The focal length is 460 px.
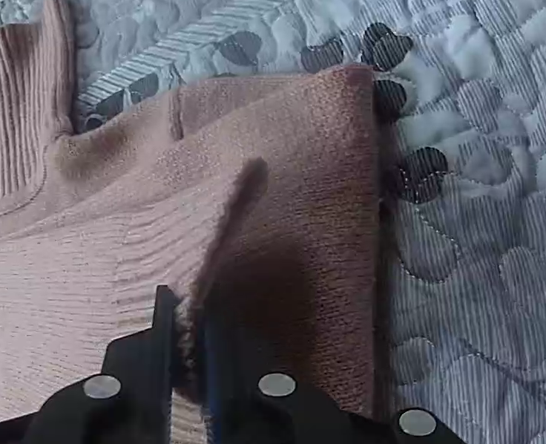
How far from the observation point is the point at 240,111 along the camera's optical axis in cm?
18.7

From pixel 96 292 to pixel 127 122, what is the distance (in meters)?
0.089

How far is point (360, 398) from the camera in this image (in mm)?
150

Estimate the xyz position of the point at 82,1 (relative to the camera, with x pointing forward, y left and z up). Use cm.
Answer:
(28.7, 13.6, 16.2)

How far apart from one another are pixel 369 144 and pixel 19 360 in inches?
8.89

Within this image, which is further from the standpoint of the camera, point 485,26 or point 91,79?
point 91,79

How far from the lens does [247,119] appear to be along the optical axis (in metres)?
0.184

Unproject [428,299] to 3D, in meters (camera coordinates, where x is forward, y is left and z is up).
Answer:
(0.155, -0.056, -0.028)

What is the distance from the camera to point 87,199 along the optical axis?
23.5 centimetres

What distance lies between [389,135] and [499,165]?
0.152 feet

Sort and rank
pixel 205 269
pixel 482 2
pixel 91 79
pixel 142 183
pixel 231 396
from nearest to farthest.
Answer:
pixel 231 396 → pixel 205 269 → pixel 482 2 → pixel 142 183 → pixel 91 79

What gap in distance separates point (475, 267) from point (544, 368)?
0.149 feet

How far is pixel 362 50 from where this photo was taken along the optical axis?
0.606ft

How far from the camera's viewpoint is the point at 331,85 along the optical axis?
167mm

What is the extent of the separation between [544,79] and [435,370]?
111mm

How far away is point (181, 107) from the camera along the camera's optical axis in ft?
0.675

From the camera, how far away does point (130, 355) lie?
0.099m

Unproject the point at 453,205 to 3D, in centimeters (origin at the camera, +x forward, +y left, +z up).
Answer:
(15.7, -6.6, 0.5)

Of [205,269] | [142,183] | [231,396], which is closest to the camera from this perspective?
[231,396]

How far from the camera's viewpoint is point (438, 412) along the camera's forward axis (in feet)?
0.475

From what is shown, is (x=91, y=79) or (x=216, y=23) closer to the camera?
(x=216, y=23)

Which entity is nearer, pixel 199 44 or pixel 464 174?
pixel 464 174

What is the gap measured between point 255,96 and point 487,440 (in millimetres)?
167
